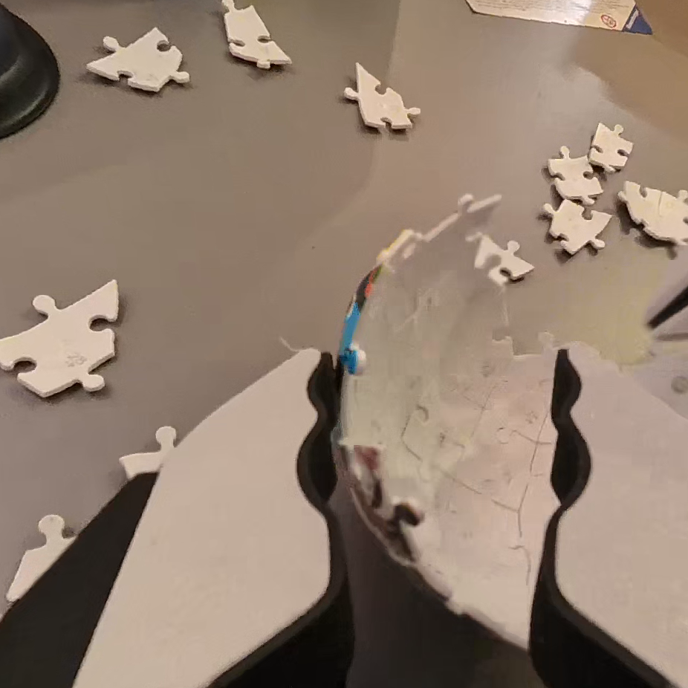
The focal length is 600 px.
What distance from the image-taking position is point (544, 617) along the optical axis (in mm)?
66

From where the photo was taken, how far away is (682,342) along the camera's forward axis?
0.25 m

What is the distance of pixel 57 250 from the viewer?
22.0cm

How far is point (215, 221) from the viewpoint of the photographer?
24.1cm

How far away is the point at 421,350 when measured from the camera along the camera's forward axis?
0.509 feet

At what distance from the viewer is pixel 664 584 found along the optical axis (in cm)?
6.5

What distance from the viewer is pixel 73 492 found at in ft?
0.58

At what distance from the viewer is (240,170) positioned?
0.26m

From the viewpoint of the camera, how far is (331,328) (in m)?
0.22

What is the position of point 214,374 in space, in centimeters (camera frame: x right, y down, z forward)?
(-4.0, 1.2, 20.4)
